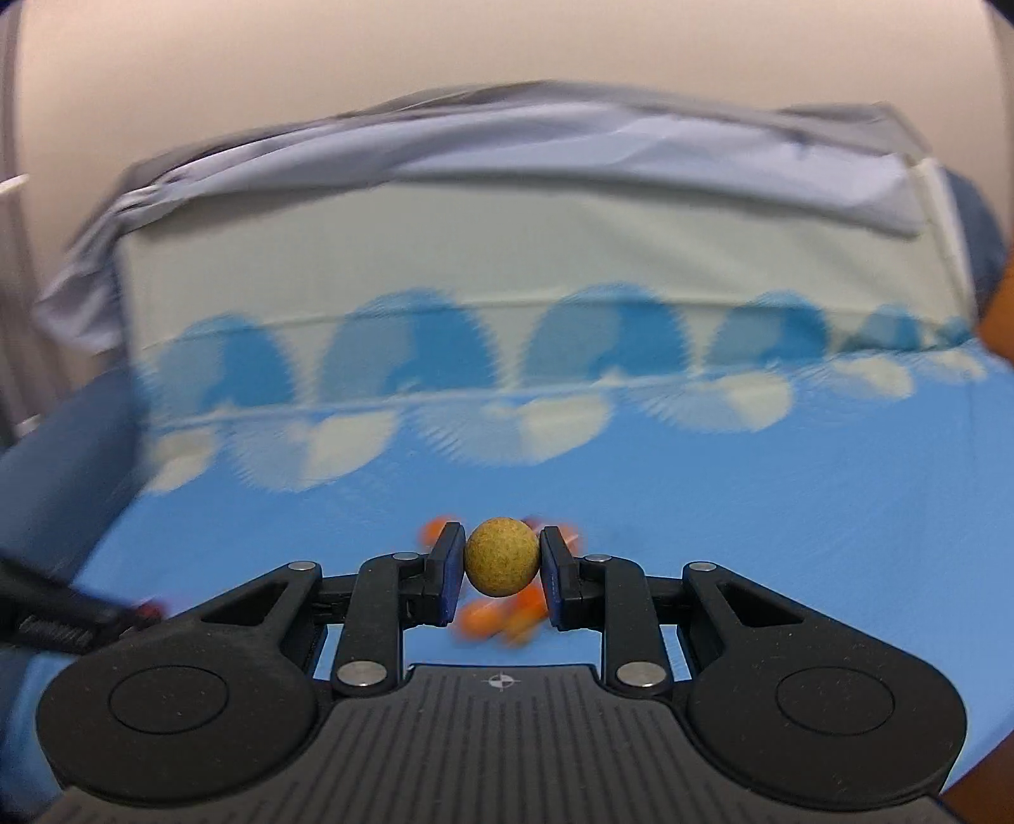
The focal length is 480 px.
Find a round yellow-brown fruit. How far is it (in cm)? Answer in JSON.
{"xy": [501, 550], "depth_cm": 12.9}
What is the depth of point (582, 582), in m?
0.101
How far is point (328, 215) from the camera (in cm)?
61.0
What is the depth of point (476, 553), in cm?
13.0
